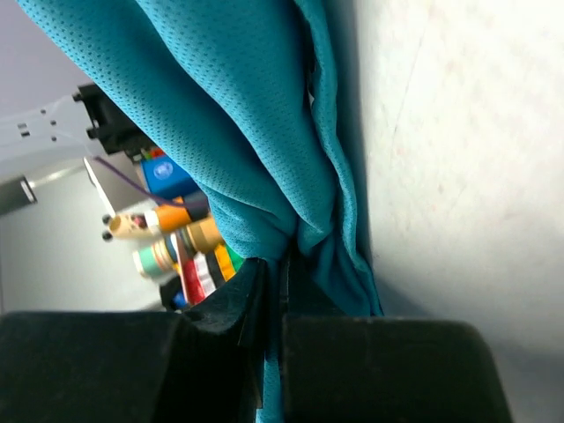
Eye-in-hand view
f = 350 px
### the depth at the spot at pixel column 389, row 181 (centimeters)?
The depth is 8.0 cm.

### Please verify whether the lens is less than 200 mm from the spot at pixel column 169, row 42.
Yes.

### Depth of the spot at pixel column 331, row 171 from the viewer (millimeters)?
Looks like 99 mm.

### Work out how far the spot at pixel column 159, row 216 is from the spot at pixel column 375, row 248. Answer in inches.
I get 116.6 in.

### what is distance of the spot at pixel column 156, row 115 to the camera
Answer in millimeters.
The camera is 85 mm from the spot at pixel column 156, row 115.

